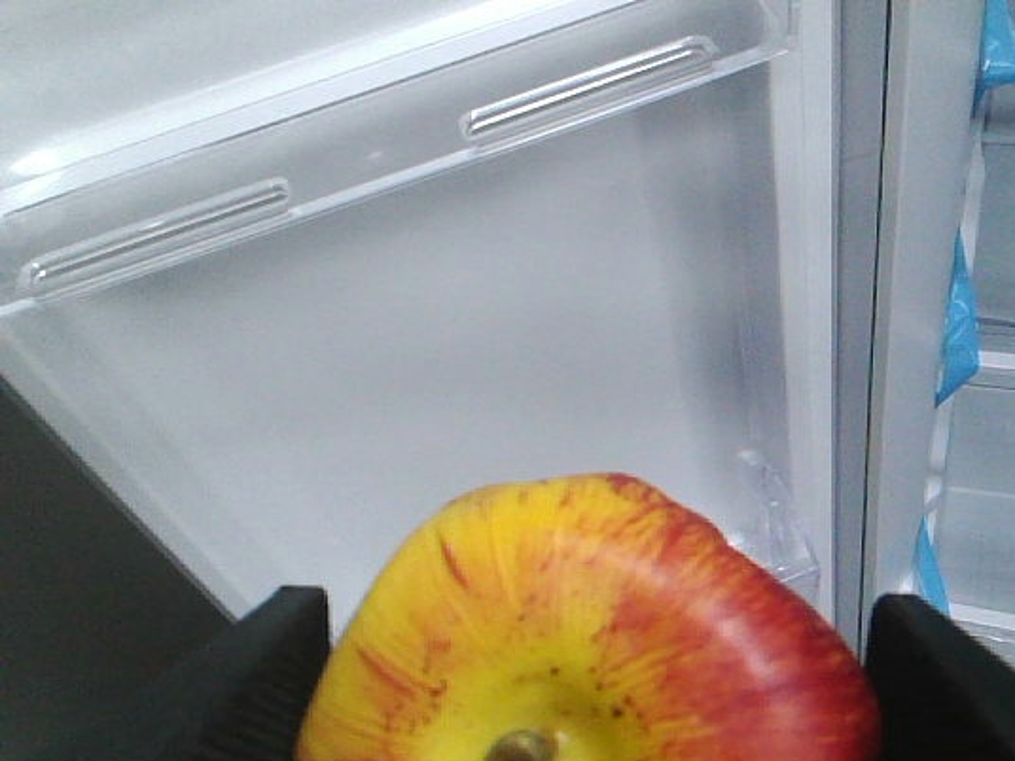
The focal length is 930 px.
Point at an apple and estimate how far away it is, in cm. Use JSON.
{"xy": [578, 708], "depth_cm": 9.9}
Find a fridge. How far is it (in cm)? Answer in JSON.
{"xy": [847, 273], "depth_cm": 46.8}
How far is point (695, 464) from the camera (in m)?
0.548
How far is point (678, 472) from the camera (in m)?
0.548
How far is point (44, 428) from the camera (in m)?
0.367
